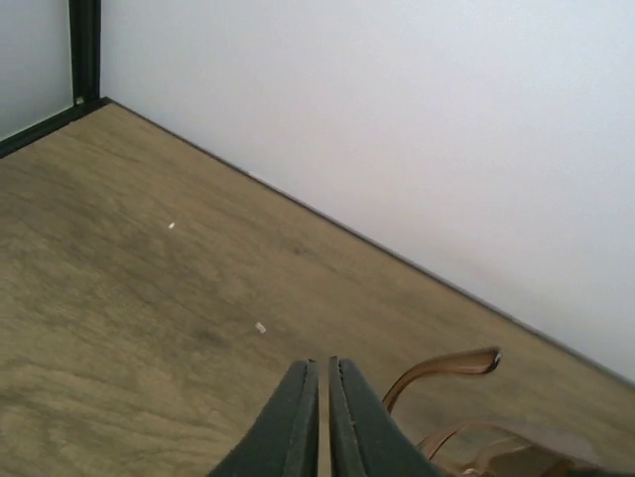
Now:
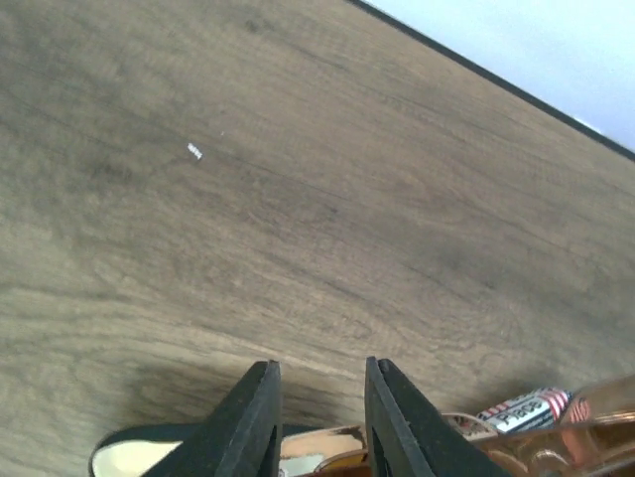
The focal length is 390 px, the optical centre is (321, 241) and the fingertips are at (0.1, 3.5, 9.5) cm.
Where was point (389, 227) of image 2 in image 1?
[389, 389]
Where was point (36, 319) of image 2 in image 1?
[154, 436]
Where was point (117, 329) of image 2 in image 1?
[206, 449]
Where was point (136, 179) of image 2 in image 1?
[224, 343]
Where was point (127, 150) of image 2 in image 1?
[219, 324]
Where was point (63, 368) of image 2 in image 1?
[168, 474]
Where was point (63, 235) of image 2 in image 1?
[177, 378]
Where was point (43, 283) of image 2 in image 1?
[161, 410]
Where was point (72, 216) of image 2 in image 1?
[184, 365]
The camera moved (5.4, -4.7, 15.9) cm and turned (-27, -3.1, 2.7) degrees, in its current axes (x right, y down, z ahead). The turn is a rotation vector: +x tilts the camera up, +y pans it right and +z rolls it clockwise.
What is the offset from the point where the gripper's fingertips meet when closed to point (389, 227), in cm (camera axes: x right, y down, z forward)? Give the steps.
Same point in image 1: (389, 389)
Lens distortion: small
Corrected for the turn = (389, 389) rotated by (27, 3.1, -2.7) degrees = (409, 195)
Parallax in y = 195 - 227 = -32 px
Pixels from centre = 195 - 241 = -46 px
Depth = (focal length * move down - pixels from centre * move ahead) / parallax = (390 * (-4.7) - (-46) * 15.9) / (-32) = (-1833 - (-731.4)) / (-32) = -1101.6 / (-32) = 34.4 cm
Right of the camera = (x - centre x) * depth / focal length = (389 - 321) * 34.4 / 390 = 6.0 cm
Down from the camera = (y - centre y) * depth / focal length = (227 - 241) * 34.4 / 390 = -1.2 cm
Offset = (right, down, depth) - fingertips = (6.0, -1.2, 34.4) - (0.1, 3.5, 9.5) = (5.9, -4.7, 24.9) cm
Is that point where the fingertips would close? no
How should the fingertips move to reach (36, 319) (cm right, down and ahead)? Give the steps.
Same point in image 1: (154, 436)
Lens distortion: small
Corrected for the turn = (154, 436) rotated by (27, 3.1, -2.7) degrees = (199, 242)
Parallax in x = 199 - 36 = 163 px
Pixels from centre = 199 - 321 = -122 px
Depth = (focal length * move right - pixels from centre * move ahead) / parallax = (390 * 5.4 - (-122) * 15.9) / 163 = (2106 - (-1939.8)) / 163 = 4045.8 / 163 = 24.8 cm
Right of the camera ~ -18.4 cm
Down from the camera ~ 5.0 cm
Offset = (right, down, depth) - fingertips = (-18.4, 5.0, 24.8) - (0.1, 3.5, 9.5) = (-18.5, 1.5, 15.3) cm
Is that point where the fingertips would close? no
